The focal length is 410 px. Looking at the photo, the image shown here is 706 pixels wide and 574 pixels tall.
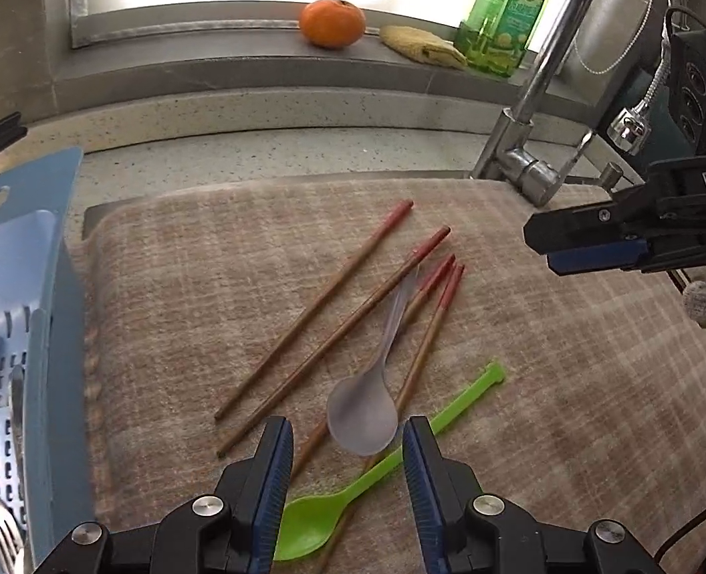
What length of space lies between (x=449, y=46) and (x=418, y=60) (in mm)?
52

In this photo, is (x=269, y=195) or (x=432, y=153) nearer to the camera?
(x=269, y=195)

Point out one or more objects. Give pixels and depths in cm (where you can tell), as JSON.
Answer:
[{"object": "grey spoon", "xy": [364, 405], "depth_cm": 20.7}, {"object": "chopsticks", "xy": [335, 338], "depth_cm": 22.4}, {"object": "cloth", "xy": [556, 379], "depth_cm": 24.8}, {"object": "basket", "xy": [42, 251]}]

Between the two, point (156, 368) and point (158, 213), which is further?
point (158, 213)

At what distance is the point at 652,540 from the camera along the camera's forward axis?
18.5 cm

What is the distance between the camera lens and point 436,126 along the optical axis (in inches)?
20.11

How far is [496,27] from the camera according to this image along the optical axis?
441mm

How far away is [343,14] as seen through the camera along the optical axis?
15.01 inches

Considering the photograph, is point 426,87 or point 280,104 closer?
point 280,104

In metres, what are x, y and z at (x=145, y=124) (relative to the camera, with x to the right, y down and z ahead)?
(-0.210, -0.171, 0.359)

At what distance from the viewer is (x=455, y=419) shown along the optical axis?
0.217 m

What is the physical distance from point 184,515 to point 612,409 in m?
0.284

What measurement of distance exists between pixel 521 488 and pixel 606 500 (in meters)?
0.071

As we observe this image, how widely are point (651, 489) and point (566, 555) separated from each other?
0.244 m

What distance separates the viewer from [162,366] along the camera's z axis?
0.196 m

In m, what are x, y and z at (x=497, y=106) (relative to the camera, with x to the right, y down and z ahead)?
(0.205, -0.263, 0.524)

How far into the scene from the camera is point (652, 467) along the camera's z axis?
0.219 m

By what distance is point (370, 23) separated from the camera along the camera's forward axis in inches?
18.31
